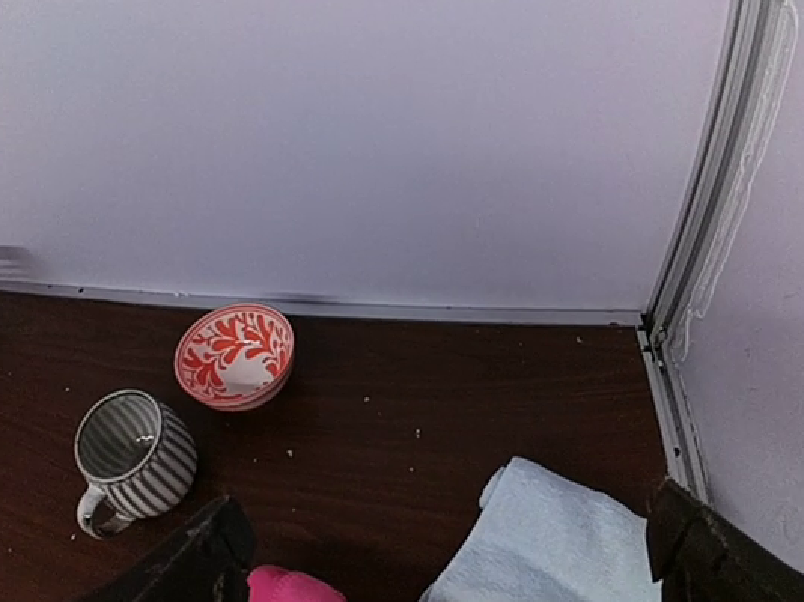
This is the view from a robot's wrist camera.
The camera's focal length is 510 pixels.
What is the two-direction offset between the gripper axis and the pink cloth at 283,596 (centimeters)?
The sideways and vertical offset from the gripper's axis to the pink cloth at 283,596 is 10.2 cm to the left and 20.9 cm down.
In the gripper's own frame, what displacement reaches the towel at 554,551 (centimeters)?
The TCP reaches the towel at 554,551 after a tool-frame translation of 7.4 cm to the right, 21.9 cm down and 13.7 cm forward.
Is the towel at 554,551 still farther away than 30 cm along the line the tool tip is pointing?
No.
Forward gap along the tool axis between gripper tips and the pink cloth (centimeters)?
Looks like 9.0 cm.
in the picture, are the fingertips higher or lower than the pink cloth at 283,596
The fingertips are higher in the picture.
